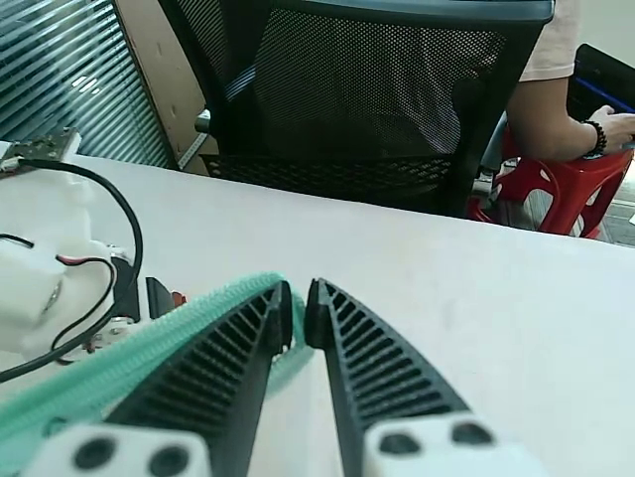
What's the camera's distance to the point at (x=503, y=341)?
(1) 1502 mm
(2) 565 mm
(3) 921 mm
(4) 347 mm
4

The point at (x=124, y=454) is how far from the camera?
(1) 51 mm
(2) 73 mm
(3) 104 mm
2

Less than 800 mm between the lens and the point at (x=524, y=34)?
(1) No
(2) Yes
2

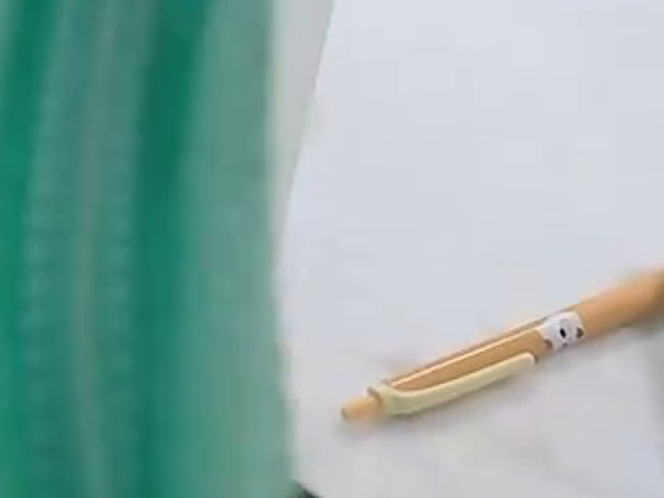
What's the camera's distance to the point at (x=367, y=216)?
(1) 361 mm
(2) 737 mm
1

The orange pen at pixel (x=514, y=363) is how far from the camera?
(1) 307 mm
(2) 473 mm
1

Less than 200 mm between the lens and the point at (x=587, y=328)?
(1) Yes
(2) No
2

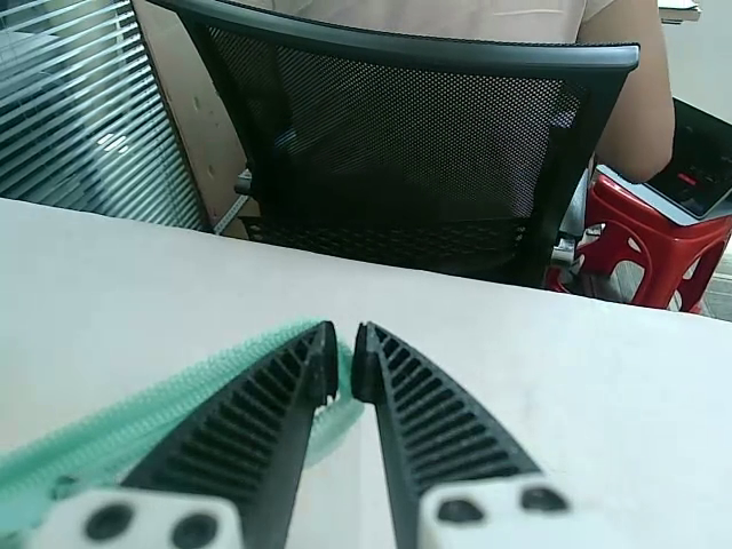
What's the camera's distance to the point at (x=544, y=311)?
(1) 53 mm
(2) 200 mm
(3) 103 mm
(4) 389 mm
4

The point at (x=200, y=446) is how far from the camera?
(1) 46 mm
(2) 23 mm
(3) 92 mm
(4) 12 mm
3

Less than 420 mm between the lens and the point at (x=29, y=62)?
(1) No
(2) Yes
1

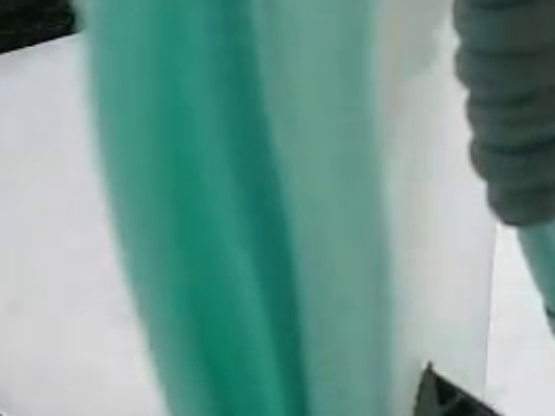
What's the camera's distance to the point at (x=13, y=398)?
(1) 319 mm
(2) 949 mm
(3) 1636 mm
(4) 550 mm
1

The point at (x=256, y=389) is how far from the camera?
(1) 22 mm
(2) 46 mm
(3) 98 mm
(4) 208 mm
3

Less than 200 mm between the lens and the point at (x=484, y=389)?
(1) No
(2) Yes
1

